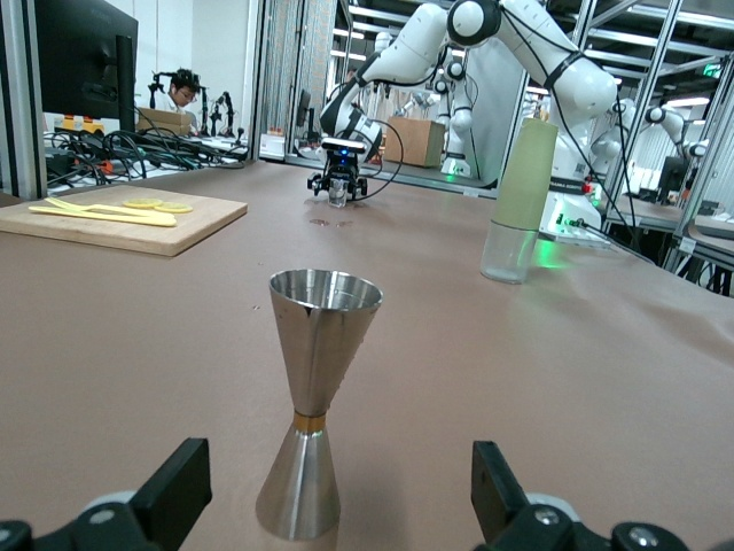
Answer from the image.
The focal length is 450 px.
Q1. In the actual world, point 426,23 is how far from point 111,349?
A1. About 1.027 meters

Q2. So is point 265,71 further from the camera than 4 meters, would you say? Reply YES or NO.
A2. NO

Q3. In this picture, how far from the camera is point 54,107?
A3. About 1.096 meters

Q4. Point 602,279 and point 265,71: distance?
A4. About 1.490 meters

Q5. Point 382,271 is how far from the camera?
A5. About 0.624 meters

Q6. Tell me the distance from the viewpoint to point 426,23.
A6. About 1.044 meters

Q7. which is nearer, point 684,238 or point 602,279
A7. Point 602,279

Q8. Q: distance between point 684,238 and point 54,107?
A8. About 2.196 meters

